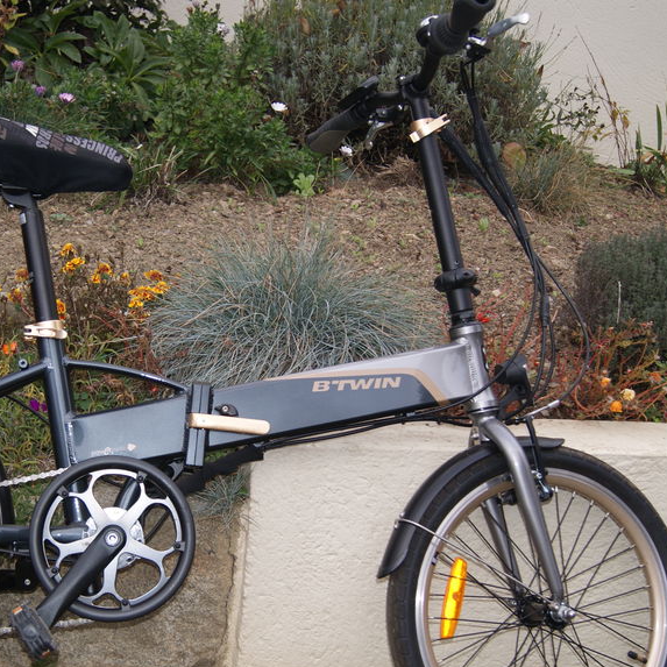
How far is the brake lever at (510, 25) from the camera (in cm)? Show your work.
Edge pixels: (485, 35), (529, 14)
Physical span ≈ 6.6 cm
Span in the image = √((529 − 485)² + (35 − 14)²) = 49 px
Focal length ≈ 1160 px
Distance from the camera = focal length × physical span ÷ span in the image = 1160 × 6.6 ÷ 49 = 156.2 cm
